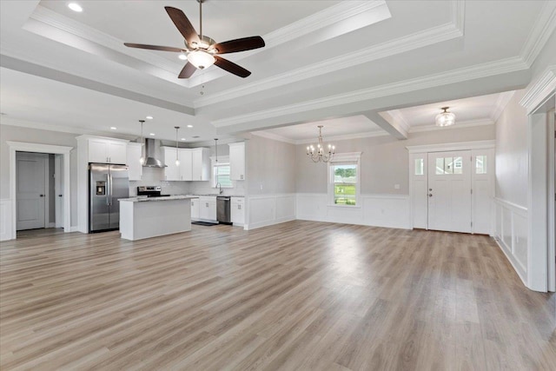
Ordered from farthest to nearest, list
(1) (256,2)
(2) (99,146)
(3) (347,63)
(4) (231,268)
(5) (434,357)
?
1. (2) (99,146)
2. (4) (231,268)
3. (3) (347,63)
4. (1) (256,2)
5. (5) (434,357)

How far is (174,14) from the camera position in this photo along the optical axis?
1.96m

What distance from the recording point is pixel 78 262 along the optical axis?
13.8 ft

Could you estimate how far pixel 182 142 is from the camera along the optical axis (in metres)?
9.41

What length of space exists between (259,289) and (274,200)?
517 cm

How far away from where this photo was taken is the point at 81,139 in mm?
6969

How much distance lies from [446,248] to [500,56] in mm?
3443

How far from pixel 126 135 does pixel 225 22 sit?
21.1ft

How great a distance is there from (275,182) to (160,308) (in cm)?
598

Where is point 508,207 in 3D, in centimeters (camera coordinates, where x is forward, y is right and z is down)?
(443, 384, 36)

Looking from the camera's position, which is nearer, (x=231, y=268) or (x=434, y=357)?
(x=434, y=357)

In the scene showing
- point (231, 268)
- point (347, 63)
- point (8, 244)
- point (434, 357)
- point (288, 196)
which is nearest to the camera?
point (434, 357)

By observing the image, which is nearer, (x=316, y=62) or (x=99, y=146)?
(x=316, y=62)

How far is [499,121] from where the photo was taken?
18.1 ft

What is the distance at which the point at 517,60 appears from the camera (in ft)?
10.1

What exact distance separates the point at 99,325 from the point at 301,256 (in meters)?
2.96

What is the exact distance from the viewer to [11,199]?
239 inches

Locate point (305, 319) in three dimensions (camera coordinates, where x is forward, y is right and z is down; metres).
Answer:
(2.46, 0.25, 1.24)

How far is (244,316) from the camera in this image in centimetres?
251

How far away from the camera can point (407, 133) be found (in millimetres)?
7145

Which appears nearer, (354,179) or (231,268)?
(231,268)

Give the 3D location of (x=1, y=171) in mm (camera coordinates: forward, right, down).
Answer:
(5934, -6173, -310)

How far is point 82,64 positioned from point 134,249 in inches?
127
